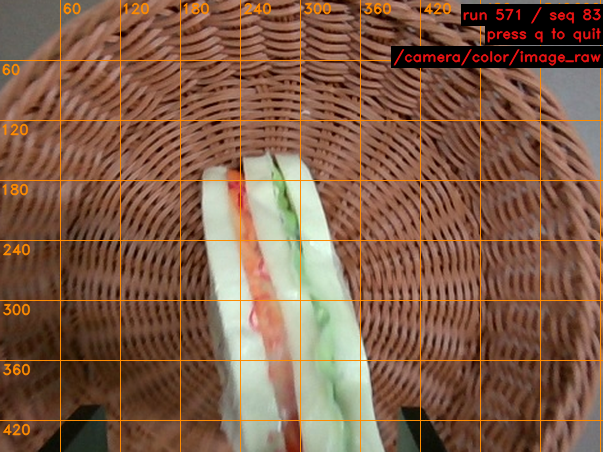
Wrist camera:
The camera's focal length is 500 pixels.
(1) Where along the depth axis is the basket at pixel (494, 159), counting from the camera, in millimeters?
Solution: Approximately 228 mm.
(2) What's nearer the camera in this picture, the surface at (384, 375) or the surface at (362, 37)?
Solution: The surface at (362, 37).
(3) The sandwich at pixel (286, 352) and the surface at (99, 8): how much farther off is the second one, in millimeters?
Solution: Approximately 30 mm.
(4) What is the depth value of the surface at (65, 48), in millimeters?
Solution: Approximately 203 mm.
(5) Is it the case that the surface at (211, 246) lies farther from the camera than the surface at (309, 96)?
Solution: No.
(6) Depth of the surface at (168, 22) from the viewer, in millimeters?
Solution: Approximately 208 mm.
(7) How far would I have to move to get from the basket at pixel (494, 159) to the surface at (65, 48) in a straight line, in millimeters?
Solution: Approximately 189 mm.
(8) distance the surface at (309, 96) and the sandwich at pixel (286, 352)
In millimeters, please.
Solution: Approximately 128 mm.
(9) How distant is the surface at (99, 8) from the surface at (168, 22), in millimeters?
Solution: Approximately 27 mm.
